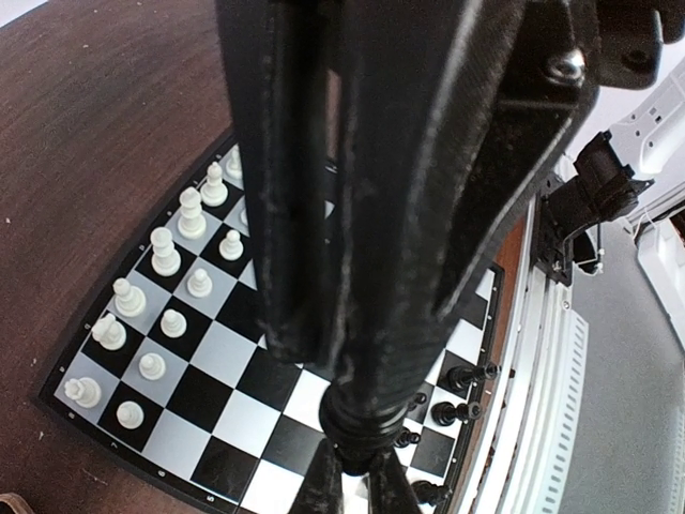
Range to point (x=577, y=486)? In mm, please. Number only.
279

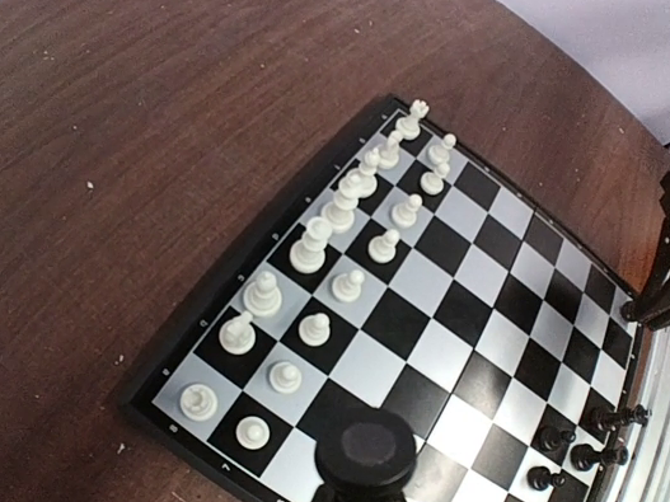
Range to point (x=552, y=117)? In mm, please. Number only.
388

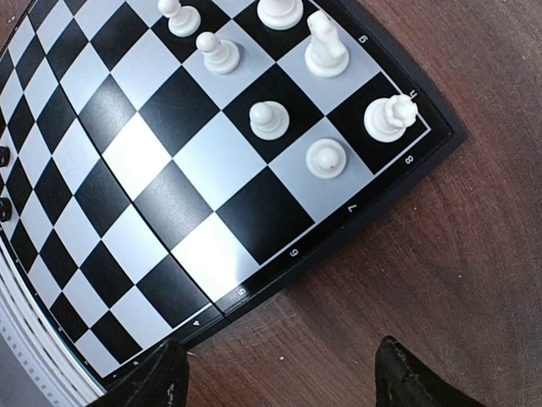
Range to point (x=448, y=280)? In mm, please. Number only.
130

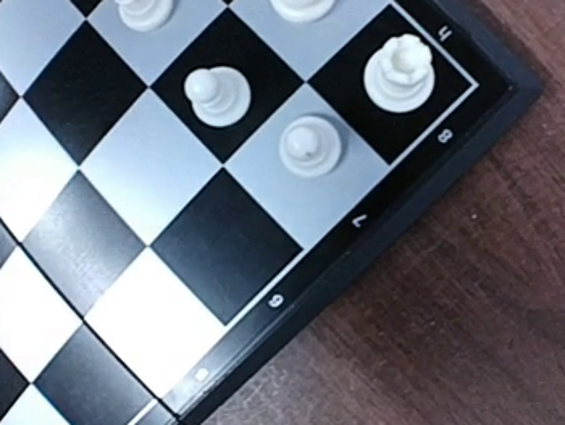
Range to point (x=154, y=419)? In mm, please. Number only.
156

